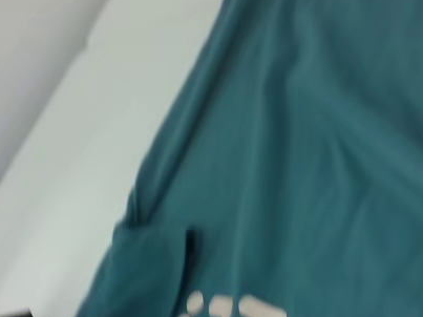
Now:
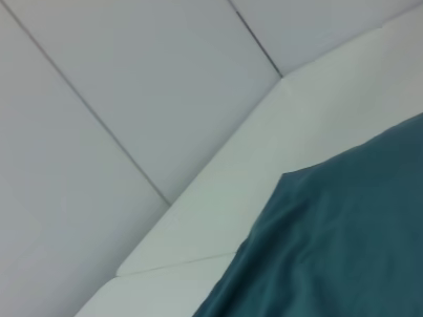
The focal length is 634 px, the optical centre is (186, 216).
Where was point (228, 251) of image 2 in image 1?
[211, 1]
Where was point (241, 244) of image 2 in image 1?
out of view
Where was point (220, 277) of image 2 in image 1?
[206, 37]
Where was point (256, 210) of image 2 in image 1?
out of view
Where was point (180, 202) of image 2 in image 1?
out of view
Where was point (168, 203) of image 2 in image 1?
out of view
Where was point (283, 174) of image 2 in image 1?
out of view
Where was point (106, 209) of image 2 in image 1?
out of view
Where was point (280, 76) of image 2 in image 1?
out of view
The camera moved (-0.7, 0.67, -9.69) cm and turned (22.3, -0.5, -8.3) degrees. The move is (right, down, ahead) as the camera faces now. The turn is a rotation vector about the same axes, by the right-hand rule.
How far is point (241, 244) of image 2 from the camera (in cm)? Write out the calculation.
In image 1: out of view, so can't triangulate
Depth ~ 74.2 cm
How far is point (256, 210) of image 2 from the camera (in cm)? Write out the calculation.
In image 1: out of view, so can't triangulate
Depth ~ 82.1 cm
